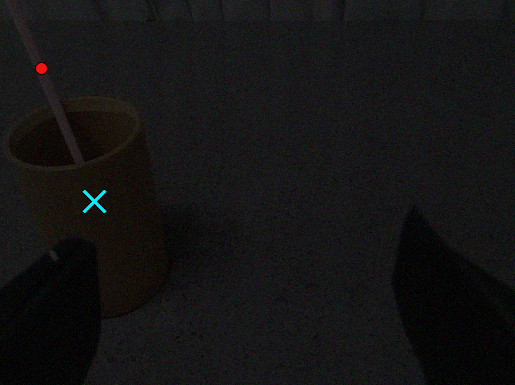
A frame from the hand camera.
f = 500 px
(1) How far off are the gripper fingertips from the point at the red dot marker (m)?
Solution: 0.251 m.
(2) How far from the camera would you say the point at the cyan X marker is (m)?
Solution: 0.289 m.
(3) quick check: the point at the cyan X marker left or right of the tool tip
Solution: Left.
